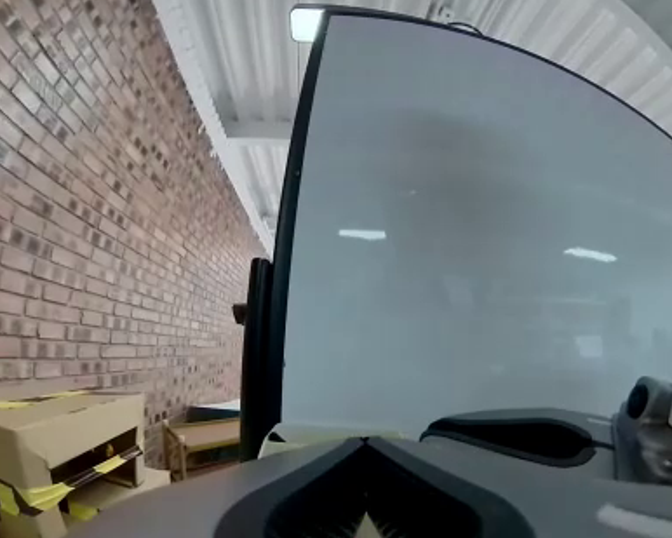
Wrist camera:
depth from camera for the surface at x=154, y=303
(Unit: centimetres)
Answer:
124 centimetres.
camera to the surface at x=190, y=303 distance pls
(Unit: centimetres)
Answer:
164 centimetres.
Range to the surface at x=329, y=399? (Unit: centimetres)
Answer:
25 centimetres.
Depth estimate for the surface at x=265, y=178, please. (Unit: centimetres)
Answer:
300 centimetres.
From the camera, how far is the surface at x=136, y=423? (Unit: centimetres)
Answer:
48 centimetres.
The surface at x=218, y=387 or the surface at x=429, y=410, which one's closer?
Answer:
The surface at x=429, y=410.
